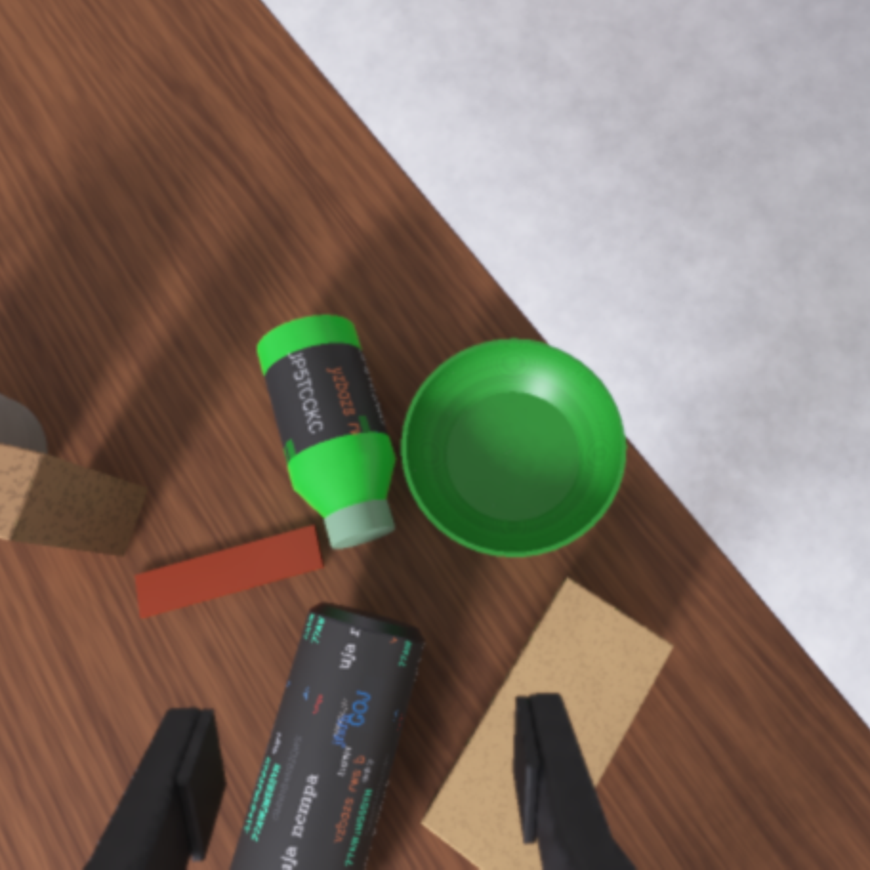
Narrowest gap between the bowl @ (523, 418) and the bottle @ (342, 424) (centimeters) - 0.5 cm
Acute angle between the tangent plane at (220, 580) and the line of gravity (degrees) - 90°
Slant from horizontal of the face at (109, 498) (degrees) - 90°
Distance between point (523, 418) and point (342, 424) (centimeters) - 9.2 cm
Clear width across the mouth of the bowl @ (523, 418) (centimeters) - 9.9 cm
